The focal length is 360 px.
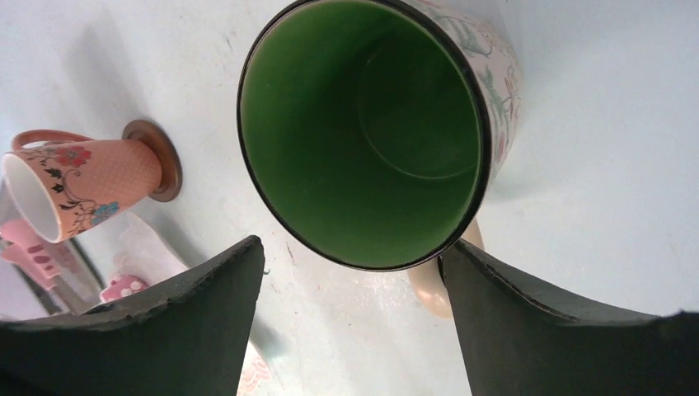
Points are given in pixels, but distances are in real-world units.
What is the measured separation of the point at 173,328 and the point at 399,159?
172 mm

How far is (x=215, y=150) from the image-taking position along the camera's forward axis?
0.327 metres

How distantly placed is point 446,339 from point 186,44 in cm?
32.2

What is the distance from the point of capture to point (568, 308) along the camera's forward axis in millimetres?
72

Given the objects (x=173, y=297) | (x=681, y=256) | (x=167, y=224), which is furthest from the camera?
(x=167, y=224)

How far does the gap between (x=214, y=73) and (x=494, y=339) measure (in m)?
0.288

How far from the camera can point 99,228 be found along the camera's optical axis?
50.9 centimetres

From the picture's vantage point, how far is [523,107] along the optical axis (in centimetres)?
19.4

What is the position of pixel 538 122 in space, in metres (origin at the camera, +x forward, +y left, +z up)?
(0.193, -0.102, 0.041)

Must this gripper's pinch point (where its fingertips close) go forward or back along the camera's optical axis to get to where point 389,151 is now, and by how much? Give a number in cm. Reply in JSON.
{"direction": "forward", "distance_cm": 7.6}

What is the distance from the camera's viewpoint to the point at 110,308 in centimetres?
7.5

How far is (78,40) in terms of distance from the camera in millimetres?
367

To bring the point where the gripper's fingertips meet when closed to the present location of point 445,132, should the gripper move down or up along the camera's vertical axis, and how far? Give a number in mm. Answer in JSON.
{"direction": "up", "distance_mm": 57}

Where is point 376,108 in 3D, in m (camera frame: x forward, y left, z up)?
(0.219, -0.014, 0.055)

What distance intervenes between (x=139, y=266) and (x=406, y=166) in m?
0.412

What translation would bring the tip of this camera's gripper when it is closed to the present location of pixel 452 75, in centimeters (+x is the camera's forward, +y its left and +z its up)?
(4.4, -5.5, 8.5)

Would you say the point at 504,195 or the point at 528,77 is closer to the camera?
the point at 528,77

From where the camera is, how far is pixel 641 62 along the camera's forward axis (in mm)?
163

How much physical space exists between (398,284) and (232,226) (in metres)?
0.179

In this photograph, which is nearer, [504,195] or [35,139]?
[504,195]

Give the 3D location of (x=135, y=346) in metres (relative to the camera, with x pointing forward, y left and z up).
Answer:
(0.063, 0.039, -0.027)

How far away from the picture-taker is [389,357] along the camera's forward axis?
0.317 m

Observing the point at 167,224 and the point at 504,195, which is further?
the point at 167,224

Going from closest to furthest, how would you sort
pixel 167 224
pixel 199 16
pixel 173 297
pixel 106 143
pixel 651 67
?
pixel 173 297 < pixel 651 67 < pixel 199 16 < pixel 106 143 < pixel 167 224

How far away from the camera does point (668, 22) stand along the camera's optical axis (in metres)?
0.154

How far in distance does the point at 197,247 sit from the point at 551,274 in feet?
1.148

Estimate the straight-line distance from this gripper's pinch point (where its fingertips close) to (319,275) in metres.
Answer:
0.182
